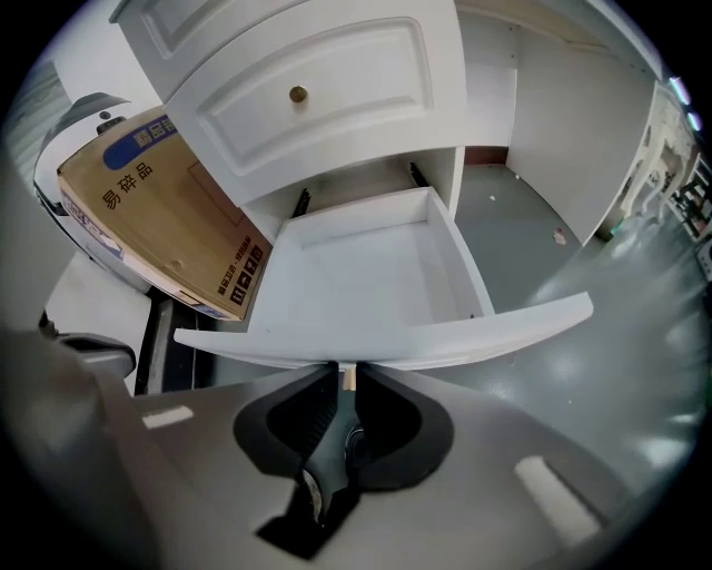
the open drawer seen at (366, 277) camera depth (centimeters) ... 30.5
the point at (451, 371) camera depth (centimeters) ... 28.5
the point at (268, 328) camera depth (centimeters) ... 27.1
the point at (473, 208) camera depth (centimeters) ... 49.8
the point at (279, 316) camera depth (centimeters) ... 29.7
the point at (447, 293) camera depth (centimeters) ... 24.1
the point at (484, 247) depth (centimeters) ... 41.0
